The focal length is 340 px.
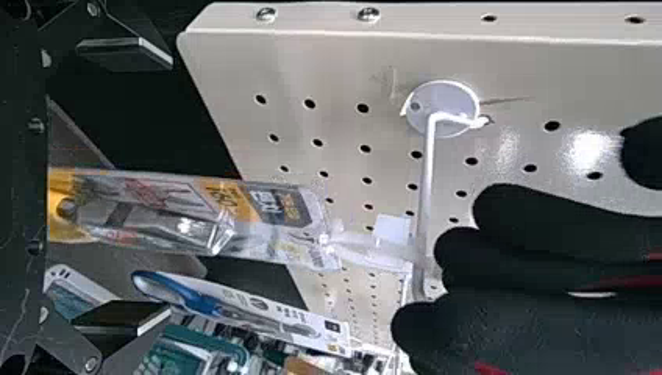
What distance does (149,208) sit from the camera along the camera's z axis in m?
0.13

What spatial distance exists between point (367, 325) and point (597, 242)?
42.6 centimetres

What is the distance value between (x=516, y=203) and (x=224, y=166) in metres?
0.33

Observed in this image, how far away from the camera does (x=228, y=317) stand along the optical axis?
0.31m

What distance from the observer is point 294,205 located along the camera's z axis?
11.1cm

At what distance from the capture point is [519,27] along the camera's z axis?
0.434ft

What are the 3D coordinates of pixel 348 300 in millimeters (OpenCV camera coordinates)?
(21, 139, 409)

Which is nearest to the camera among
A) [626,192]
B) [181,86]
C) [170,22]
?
[626,192]

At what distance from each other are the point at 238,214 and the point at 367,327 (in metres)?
0.40

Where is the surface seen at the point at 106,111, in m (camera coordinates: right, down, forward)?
(-0.236, -0.079, 0.353)

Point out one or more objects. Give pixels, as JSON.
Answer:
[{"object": "white hook", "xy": [425, 194]}, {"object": "clear package", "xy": [188, 214]}]

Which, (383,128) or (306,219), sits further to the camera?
(383,128)

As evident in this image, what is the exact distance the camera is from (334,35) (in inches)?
5.83

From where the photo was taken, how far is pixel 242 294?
0.888 feet

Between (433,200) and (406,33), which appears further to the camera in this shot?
(433,200)

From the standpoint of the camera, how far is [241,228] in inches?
5.15

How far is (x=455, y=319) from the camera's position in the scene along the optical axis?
0.08 meters

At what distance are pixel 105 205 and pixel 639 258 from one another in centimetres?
16.9
